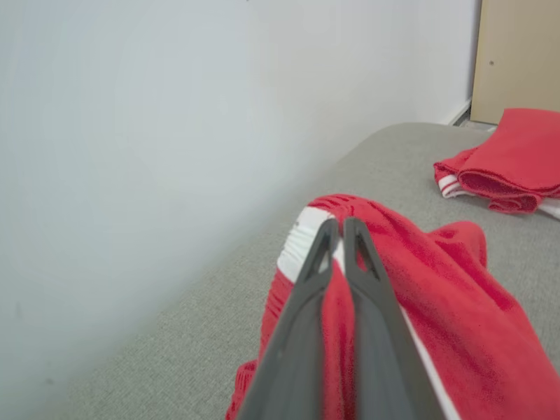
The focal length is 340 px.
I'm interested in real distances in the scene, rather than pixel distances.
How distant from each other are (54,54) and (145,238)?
0.19 m

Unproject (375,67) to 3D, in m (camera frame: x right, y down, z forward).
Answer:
(0.174, -0.266, 0.607)

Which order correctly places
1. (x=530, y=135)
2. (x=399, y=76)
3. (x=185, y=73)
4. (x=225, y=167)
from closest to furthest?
(x=530, y=135) < (x=185, y=73) < (x=225, y=167) < (x=399, y=76)

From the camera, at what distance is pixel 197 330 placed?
27.0 centimetres

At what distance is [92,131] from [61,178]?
0.159ft

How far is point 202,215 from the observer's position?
0.45 m

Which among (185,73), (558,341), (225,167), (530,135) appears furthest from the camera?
(225,167)

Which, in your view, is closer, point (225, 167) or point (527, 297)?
point (527, 297)

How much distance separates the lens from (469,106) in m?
1.00

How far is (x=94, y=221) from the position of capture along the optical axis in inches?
14.19

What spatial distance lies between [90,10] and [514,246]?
402mm

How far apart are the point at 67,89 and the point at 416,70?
0.67 metres

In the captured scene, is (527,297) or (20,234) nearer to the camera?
(527,297)

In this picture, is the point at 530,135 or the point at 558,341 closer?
the point at 558,341

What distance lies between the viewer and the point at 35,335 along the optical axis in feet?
1.16

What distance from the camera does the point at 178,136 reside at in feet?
1.28

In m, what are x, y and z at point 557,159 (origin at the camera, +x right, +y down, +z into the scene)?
(0.252, -0.046, 0.274)

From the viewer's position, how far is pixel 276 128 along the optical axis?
0.48m

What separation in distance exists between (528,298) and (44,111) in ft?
1.31

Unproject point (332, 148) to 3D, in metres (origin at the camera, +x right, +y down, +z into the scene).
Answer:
(0.089, -0.107, 0.588)

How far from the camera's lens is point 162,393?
0.23m

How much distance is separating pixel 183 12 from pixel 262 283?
0.921ft

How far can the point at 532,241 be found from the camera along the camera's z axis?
0.25 meters
